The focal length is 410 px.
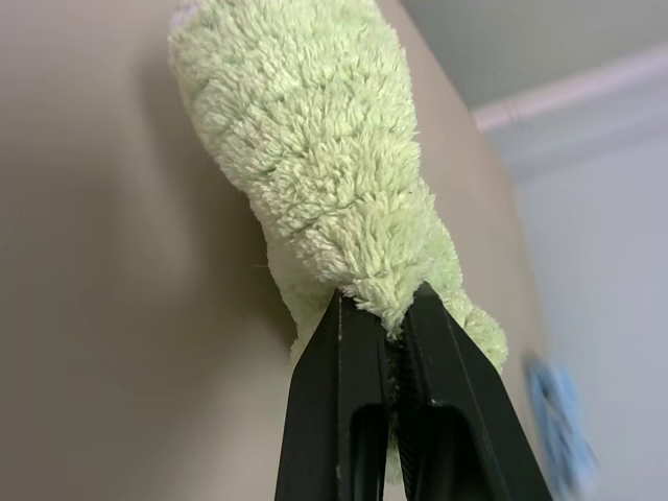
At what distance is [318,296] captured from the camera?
0.085 meters

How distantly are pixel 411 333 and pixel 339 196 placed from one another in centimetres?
3.0

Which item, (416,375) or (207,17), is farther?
(207,17)

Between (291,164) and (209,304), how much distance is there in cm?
6.5

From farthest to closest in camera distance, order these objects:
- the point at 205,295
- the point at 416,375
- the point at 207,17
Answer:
1. the point at 205,295
2. the point at 207,17
3. the point at 416,375

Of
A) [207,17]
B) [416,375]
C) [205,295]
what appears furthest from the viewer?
[205,295]

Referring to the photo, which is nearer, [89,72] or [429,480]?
[429,480]

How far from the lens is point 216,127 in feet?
0.292

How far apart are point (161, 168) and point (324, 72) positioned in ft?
0.225

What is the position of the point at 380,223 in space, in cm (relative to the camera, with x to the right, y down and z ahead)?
(0.9, -0.5, 7.9)

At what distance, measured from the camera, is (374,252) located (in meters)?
0.076

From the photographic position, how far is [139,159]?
12.2 centimetres

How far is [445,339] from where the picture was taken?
0.069 meters

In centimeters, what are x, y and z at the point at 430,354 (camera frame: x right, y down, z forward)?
(1.6, 1.7, 6.7)

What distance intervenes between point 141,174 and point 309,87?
6.5cm

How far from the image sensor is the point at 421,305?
7.4 centimetres

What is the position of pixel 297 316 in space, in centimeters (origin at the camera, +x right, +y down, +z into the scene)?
(-0.9, 1.5, 9.8)

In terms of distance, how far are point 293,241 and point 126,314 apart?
2.21 inches

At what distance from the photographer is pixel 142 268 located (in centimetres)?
11.3

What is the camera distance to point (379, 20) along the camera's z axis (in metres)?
0.099

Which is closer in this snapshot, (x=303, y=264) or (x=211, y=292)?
(x=303, y=264)

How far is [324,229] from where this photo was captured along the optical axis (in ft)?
0.259
